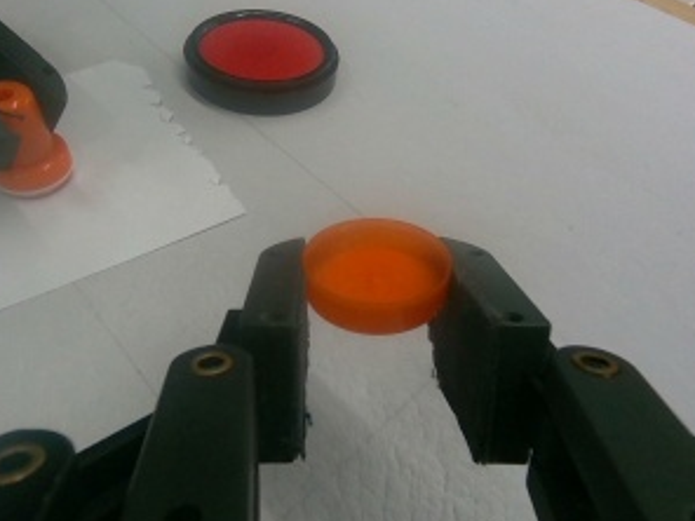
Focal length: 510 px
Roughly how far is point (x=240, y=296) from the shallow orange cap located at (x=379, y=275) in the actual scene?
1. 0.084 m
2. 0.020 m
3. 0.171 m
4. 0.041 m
1.
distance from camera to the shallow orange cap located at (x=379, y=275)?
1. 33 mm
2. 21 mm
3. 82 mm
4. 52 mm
3.
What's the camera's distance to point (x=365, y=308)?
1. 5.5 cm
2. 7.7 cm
2.
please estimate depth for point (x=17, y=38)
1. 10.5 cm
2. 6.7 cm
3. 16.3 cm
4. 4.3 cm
3.
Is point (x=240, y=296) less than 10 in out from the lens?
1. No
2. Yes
2.
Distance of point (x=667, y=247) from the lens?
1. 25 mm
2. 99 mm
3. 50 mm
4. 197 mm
4.
